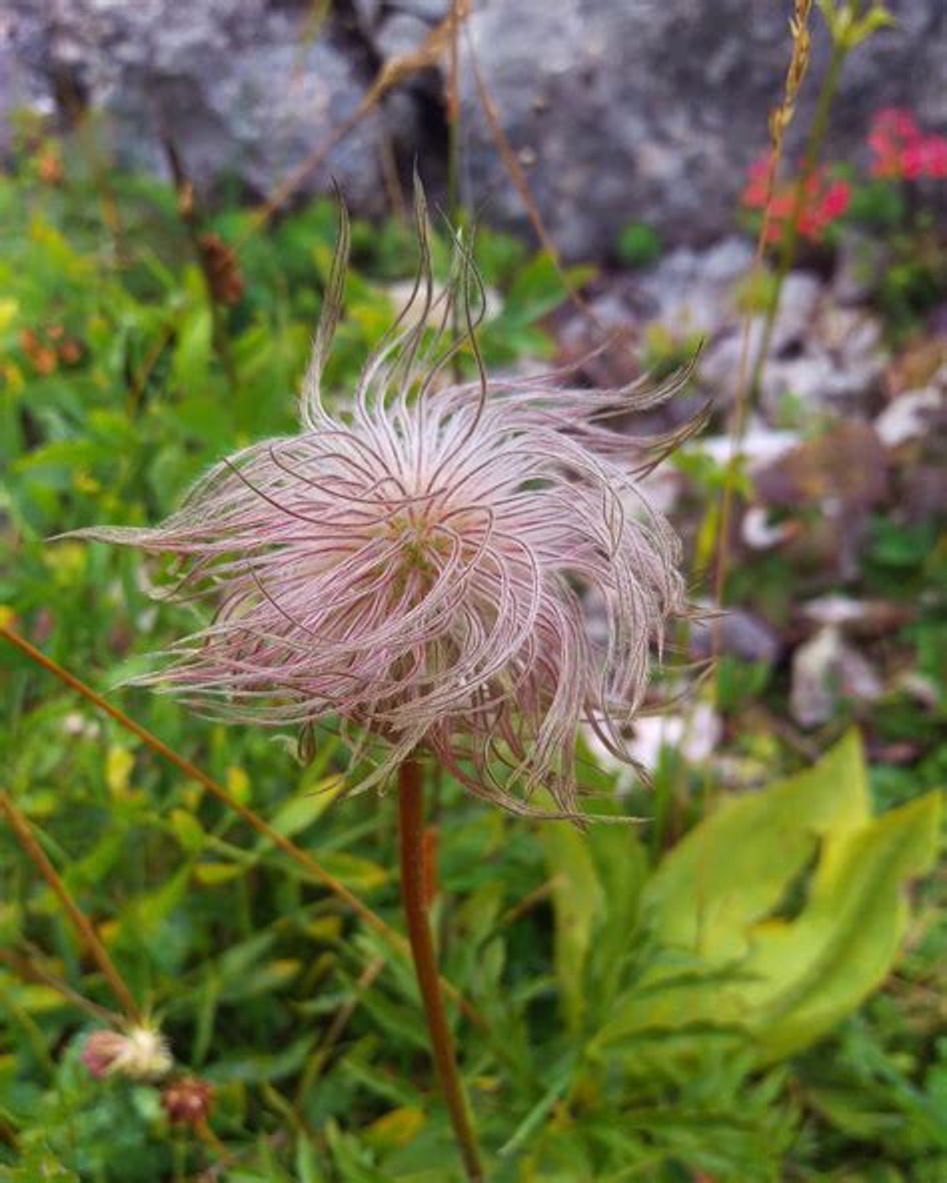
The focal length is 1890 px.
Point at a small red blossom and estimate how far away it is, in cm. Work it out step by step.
Pixel: (788, 200)
Edge pixels: (744, 190), (844, 210)
Span in pixels = sqrt((844 - 744)^2 + (210 - 190)^2) = 102 px
True span ≈ 2.6 cm
Depth = focal length * true span / span in pixels = 1890 * 2.6 / 102 = 48.2 cm
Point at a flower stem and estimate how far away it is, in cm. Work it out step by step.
Pixel: (426, 960)
Edge pixels: (402, 764), (470, 1180)
Span in pixels = sqrt((470 - 402)^2 + (1180 - 764)^2) = 422 px
True span ≈ 4.1 cm
Depth = focal length * true span / span in pixels = 1890 * 4.1 / 422 = 18.4 cm
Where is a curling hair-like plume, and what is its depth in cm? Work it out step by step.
Pixel: (430, 560)
Edge pixels: (88, 536), (682, 584)
Span in pixels = sqrt((682 - 88)^2 + (584 - 536)^2) = 596 px
True span ≈ 5.8 cm
Depth = focal length * true span / span in pixels = 1890 * 5.8 / 596 = 18.4 cm
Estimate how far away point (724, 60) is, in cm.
49.8
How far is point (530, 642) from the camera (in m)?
0.181
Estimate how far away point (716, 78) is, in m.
0.500
